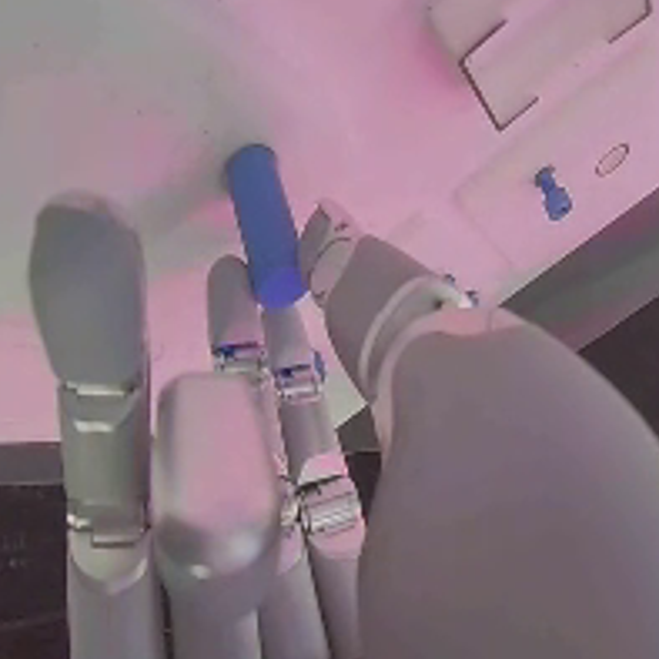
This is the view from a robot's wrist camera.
- depth of the small blue peg at (265, 222)
I need it in inches. Digits only.
= 5
- How far away does the surface at (657, 212) sit from the point where this was shot, in inches? Digits only.
= 12
- What distance separates the surface at (25, 530) from the camera, in inches? Digits only.
= 26
- Depth reading at the surface at (570, 178), in inches? Digits only.
= 9
- How much more distant from the viewpoint is the surface at (366, 55) than the surface at (45, 112), in inches? Digits only.
= 1
- The surface at (158, 41) is how far from the small blue peg at (265, 222), in inches? Digits only.
= 2
